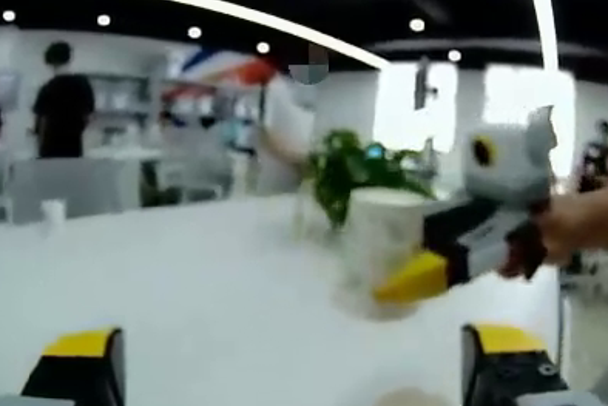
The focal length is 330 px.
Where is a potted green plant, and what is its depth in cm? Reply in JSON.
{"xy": [346, 165], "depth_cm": 78.1}
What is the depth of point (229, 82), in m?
5.87
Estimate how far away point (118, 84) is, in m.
4.45
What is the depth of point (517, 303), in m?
0.54
